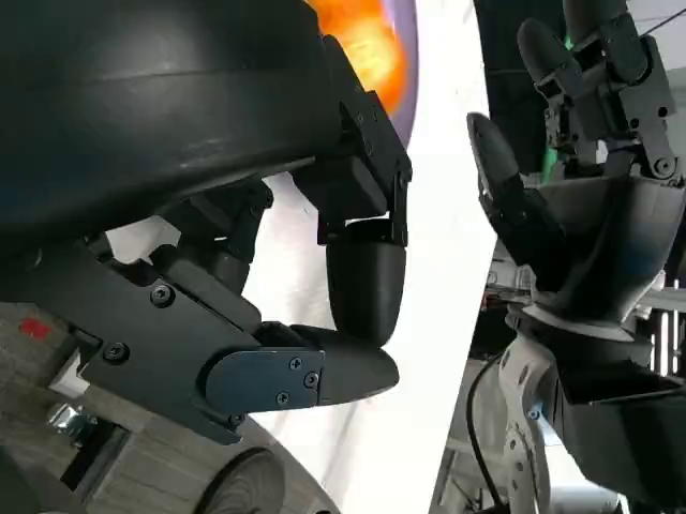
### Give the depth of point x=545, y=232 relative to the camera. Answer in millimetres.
182 mm

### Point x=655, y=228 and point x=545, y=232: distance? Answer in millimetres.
41 mm

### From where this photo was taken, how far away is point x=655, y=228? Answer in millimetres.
148 mm

